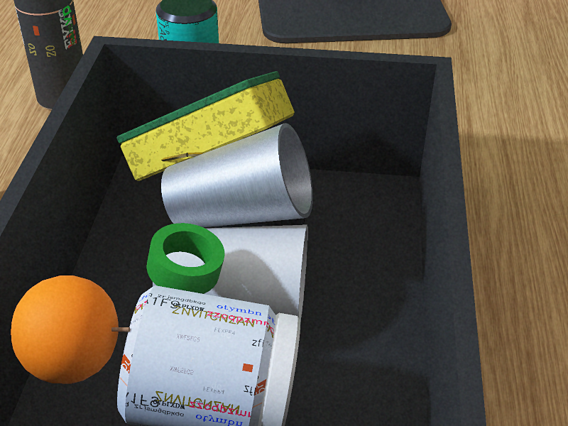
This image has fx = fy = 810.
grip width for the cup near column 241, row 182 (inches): 2.2
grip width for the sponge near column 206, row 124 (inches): 1.4
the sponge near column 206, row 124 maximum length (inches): 5.2
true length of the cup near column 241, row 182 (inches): 4.3
